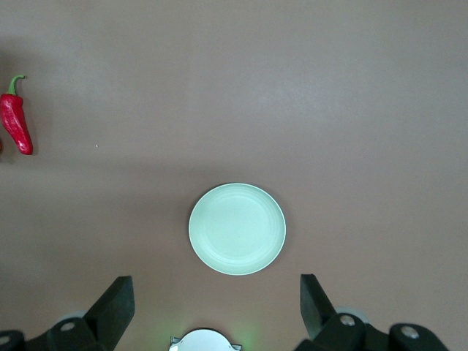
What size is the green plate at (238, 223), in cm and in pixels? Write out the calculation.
Physical span ≈ 22.2 cm
Edges: (189, 229), (285, 229)
Apparent span = 285 − 189 = 96 px
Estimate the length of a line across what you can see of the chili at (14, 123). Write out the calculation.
Physical span ≈ 15.0 cm
Edges: (10, 82), (18, 149)
Apparent span = √((18 − 10)² + (149 − 82)²) = 67 px
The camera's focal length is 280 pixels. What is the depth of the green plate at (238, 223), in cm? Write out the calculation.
Depth = focal length × physical span / apparent span = 280 × 22.2 / 96 = 64.8 cm
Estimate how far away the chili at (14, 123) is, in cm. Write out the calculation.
Depth = focal length × physical span / apparent span = 280 × 15.0 / 67 = 62.7 cm
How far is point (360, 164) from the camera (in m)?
0.63
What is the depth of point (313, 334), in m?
0.12
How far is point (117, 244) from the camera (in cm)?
69.0
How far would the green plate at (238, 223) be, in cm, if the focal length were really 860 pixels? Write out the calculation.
Depth = focal length × physical span / apparent span = 860 × 22.2 / 96 = 198.9 cm
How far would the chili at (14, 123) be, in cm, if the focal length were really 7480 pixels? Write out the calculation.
Depth = focal length × physical span / apparent span = 7480 × 15.0 / 67 = 1674.6 cm
